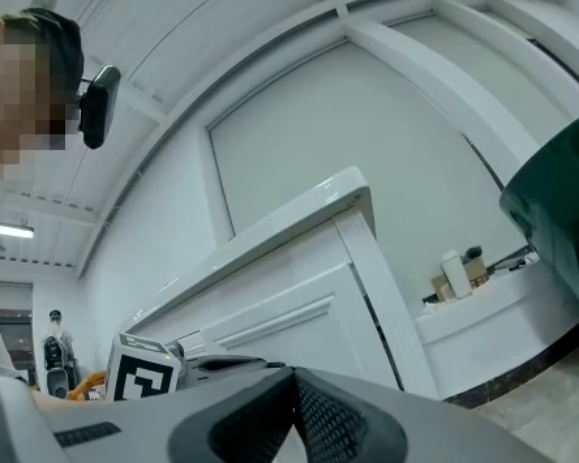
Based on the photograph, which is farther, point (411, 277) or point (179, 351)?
point (411, 277)

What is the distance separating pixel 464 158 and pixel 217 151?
1807 mm

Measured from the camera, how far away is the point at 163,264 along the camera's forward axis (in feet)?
4.446

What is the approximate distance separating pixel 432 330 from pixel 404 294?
259mm

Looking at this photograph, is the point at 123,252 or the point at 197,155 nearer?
the point at 197,155

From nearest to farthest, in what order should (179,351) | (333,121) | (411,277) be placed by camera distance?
(179,351), (411,277), (333,121)

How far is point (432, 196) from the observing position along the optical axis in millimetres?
873

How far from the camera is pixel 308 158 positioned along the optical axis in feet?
4.092

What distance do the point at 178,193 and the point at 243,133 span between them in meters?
0.720

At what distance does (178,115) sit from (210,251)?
1.549 metres

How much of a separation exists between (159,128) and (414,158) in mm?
2227

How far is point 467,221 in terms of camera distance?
76.8 centimetres

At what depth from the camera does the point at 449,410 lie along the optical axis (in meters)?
0.040

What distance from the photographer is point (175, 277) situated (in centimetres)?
124.4

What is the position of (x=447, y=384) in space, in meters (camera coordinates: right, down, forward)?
(0.590, 0.533, 0.457)

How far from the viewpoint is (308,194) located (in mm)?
352

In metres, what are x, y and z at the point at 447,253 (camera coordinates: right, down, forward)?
(0.632, 0.064, 0.653)

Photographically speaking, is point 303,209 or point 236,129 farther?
point 236,129

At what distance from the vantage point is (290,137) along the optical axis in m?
1.361

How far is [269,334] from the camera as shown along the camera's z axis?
11.73 inches

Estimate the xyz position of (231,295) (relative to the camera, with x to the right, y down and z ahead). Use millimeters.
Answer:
(-132, 140, 416)

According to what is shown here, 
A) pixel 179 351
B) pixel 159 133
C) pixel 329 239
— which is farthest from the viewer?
pixel 159 133

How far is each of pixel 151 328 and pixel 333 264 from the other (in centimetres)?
62.4
